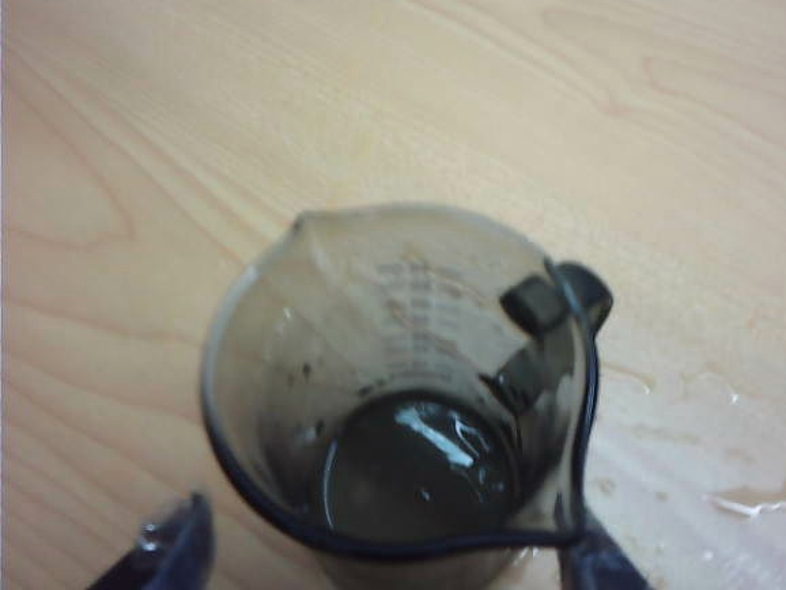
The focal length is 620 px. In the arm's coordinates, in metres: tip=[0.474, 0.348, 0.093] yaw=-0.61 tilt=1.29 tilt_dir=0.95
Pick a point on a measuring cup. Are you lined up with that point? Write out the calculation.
Measuring cup: at (405, 475)
Where the gripper would land if lowered vertically: (396, 586)
Gap right in the image ≈ 0.000 m
Gap up in the image ≈ 0.022 m
Image right, in the arm's axes = (cos(yaw), sin(yaw)) = (cos(-0.61), sin(-0.61)) = (0.820, -0.573)
Image up, in the arm's axes = (-sin(yaw), cos(yaw)) = (0.573, 0.820)
Move = gap right · image right + gap up · image up = 0.000 · (0.820, -0.573) + 0.022 · (0.573, 0.820) = (0.013, 0.018) m
Goal = tip + move = (0.474, 0.348) + (0.013, 0.018) = (0.487, 0.366) m
Length of the move = √(0.013² + 0.018²) = 0.022 m
Lined up (within 0.02 m)? 0.022 ≥ 0.02, so no
